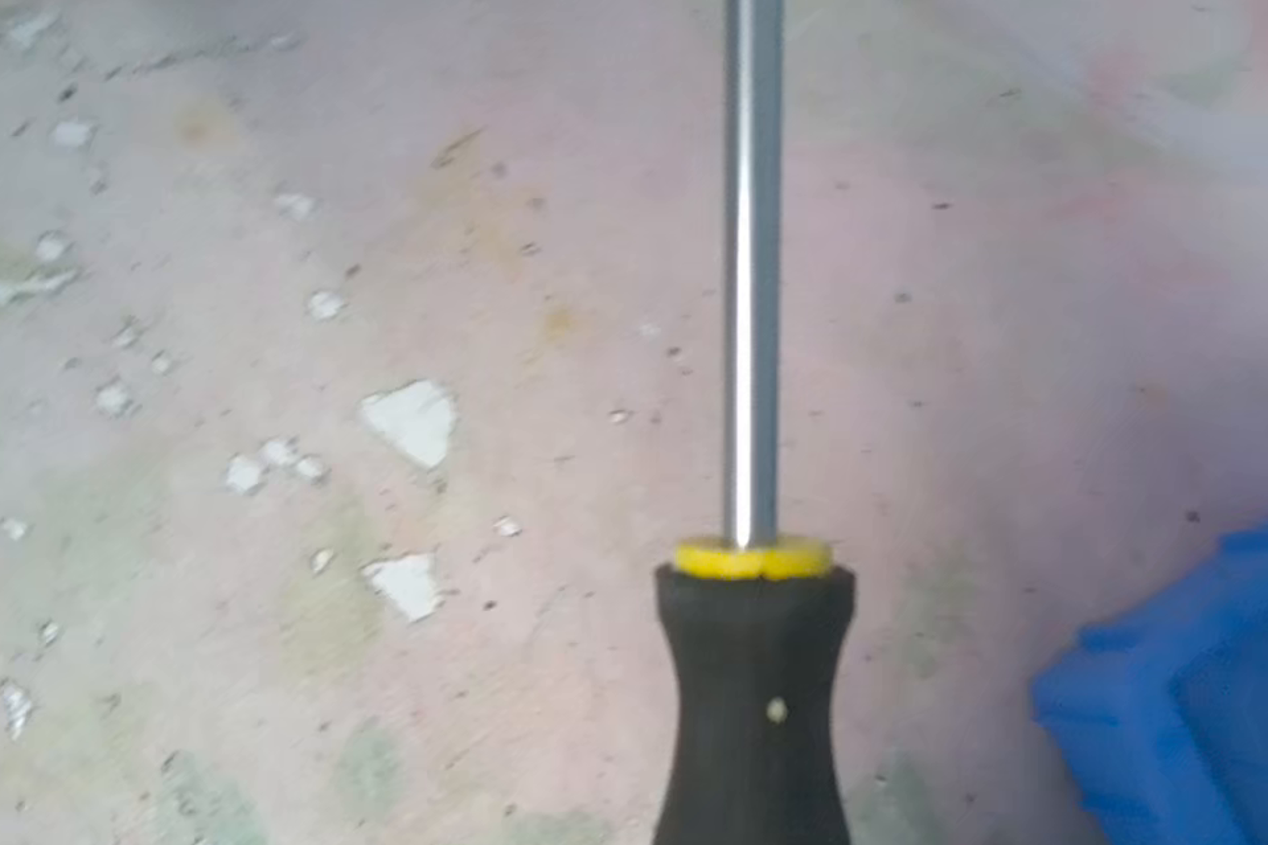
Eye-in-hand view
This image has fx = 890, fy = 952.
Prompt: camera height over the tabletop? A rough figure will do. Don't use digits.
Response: Twenty-one centimetres.

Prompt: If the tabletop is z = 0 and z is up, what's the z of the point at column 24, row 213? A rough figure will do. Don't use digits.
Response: Zero centimetres.

